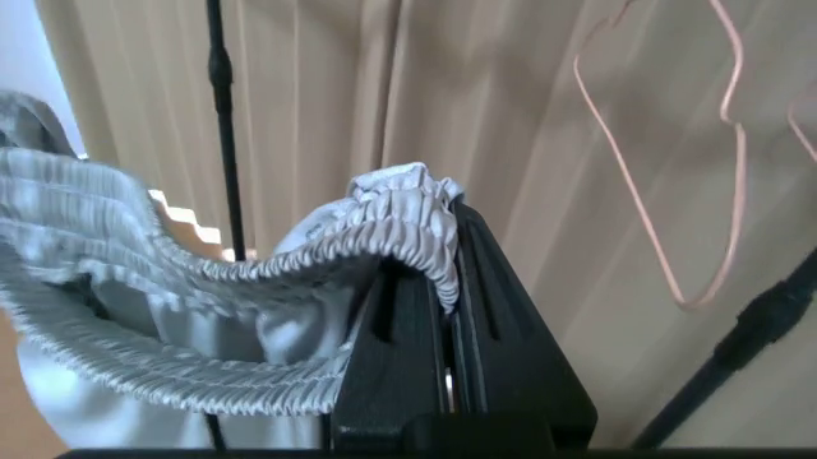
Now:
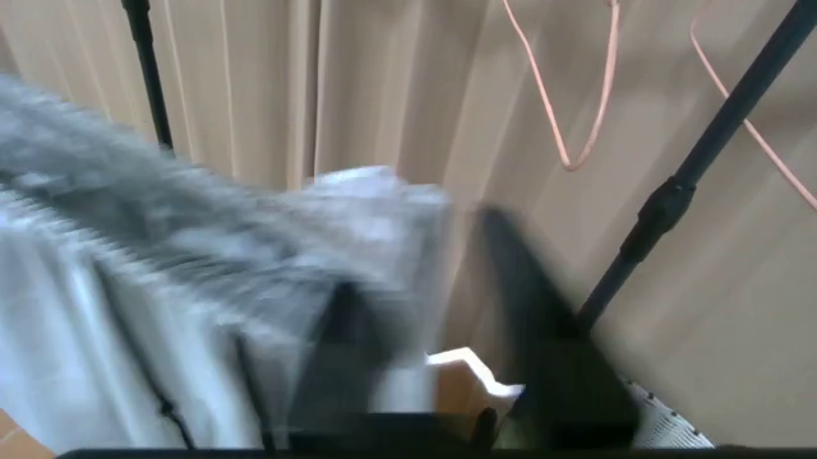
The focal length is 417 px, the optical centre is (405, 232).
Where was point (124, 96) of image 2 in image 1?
[199, 154]
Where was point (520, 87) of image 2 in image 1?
[587, 160]
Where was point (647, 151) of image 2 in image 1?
[732, 231]
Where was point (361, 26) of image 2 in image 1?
[428, 98]
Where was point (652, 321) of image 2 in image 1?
[738, 414]
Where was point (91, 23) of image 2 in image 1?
[178, 91]
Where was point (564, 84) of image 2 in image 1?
[638, 160]
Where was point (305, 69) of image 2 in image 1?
[370, 136]
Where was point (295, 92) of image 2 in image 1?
[359, 157]
